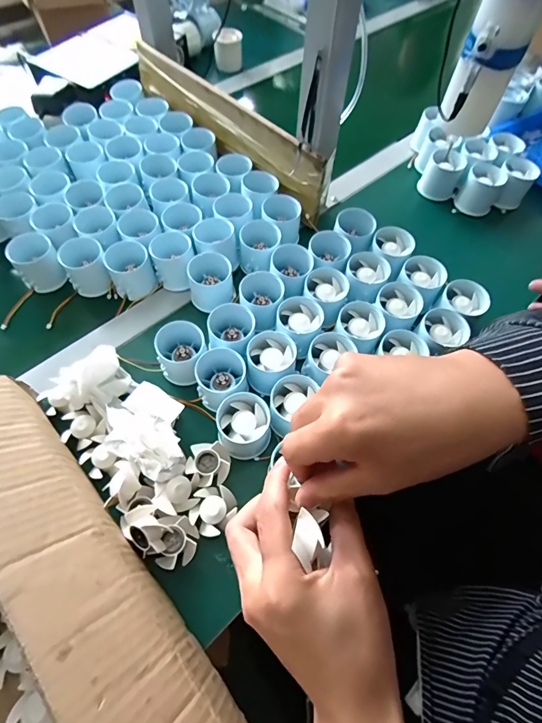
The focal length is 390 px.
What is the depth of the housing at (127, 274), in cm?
48.7
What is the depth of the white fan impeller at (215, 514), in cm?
36.6
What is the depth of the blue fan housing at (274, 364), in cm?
42.0
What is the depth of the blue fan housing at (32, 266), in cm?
48.4
